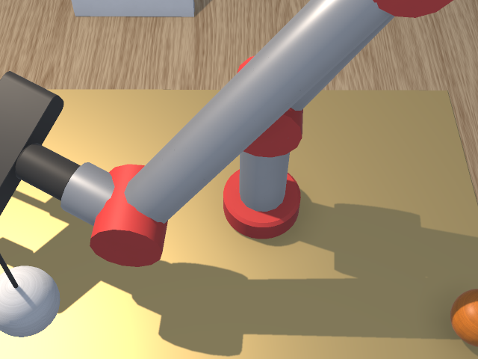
What's the as-the-crow-flies distance from the ball seen at x=28, y=301 to the surface at x=275, y=235, in cm? -> 37.8cm or so.
Identify whichever of the surface at x=367, y=187 and the ball seen at x=28, y=301 lies farther from the camera. -> I'd go with the surface at x=367, y=187.
Tell me: the surface at x=237, y=185 or the surface at x=119, y=177, which is nearer the camera? -> That's the surface at x=119, y=177.
Which is at a greater distance from the camera, the surface at x=334, y=206 or the surface at x=89, y=68? -> The surface at x=89, y=68 is the more distant one.
